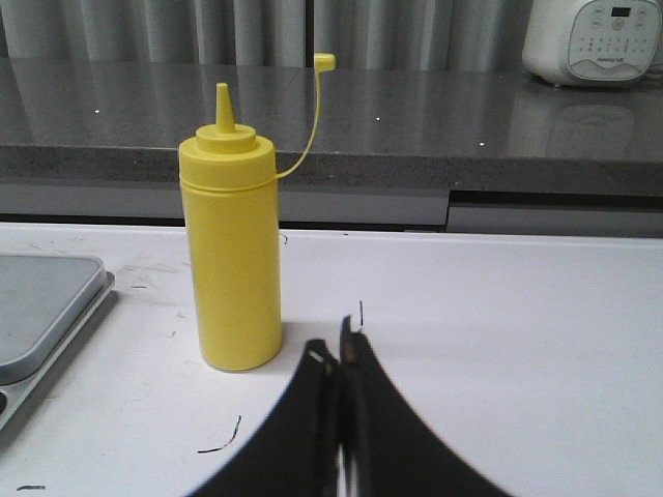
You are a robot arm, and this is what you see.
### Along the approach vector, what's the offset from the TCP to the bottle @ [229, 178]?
204 millimetres

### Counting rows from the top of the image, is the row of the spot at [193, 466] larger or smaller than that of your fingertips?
larger

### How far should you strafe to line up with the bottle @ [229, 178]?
left by 65 millimetres

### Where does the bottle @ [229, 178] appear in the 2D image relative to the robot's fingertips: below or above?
above

